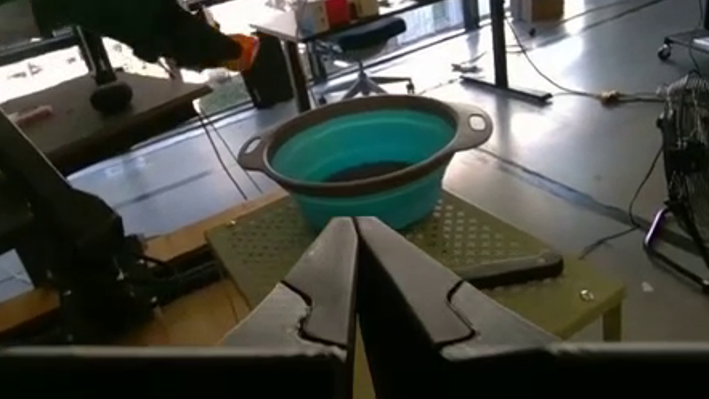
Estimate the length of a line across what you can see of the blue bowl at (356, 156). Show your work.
Actual size ≈ 19.6 cm
Edge pixels: (241, 164), (450, 160)
Apparent size = √((450 - 241)² + (164 - 160)²) = 209 px
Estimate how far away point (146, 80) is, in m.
1.249
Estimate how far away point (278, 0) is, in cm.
388.2
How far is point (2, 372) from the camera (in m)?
0.033
